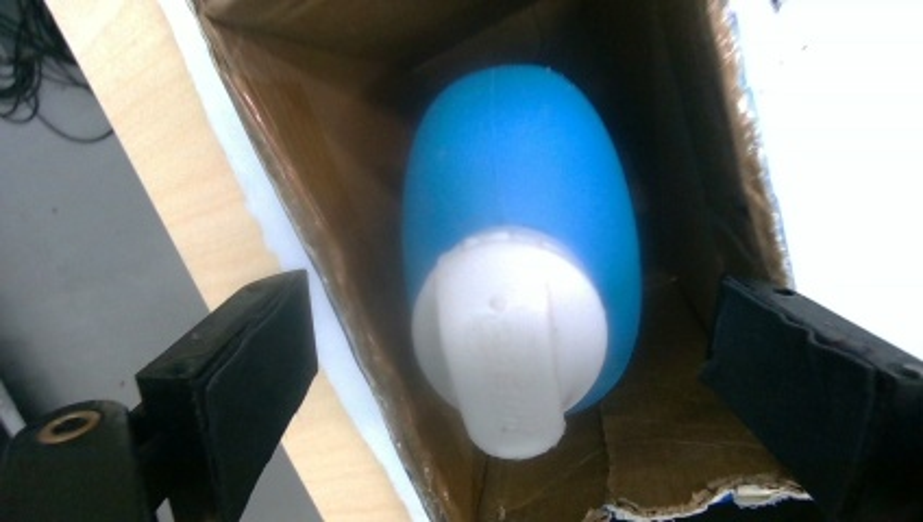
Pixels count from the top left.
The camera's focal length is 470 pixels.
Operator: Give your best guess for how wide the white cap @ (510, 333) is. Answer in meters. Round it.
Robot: My estimate is 0.03 m.
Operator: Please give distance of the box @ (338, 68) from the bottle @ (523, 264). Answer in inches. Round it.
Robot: My estimate is 4 in.
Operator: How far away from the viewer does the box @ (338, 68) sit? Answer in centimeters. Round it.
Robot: It's about 15 cm away.
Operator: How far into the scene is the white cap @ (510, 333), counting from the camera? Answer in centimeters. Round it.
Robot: Somewhere near 7 cm.
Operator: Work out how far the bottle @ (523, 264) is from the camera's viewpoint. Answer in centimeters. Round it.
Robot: 7 cm or so.
